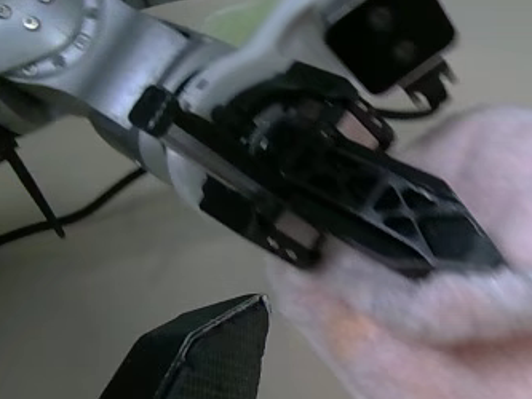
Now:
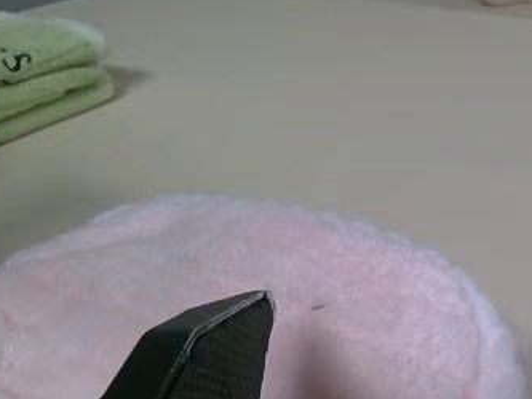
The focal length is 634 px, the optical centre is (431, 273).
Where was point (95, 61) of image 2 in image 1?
hidden
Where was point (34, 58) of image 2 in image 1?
hidden
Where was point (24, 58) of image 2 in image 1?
hidden
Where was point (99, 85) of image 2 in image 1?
hidden
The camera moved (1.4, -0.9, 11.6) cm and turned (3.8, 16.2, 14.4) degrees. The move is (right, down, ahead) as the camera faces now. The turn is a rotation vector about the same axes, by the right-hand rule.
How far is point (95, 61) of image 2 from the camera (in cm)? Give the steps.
Match in image 1: hidden, so can't triangulate
Estimated depth: about 37.4 cm
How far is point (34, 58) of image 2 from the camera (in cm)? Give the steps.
Match in image 1: hidden, so can't triangulate
Estimated depth: about 34.7 cm
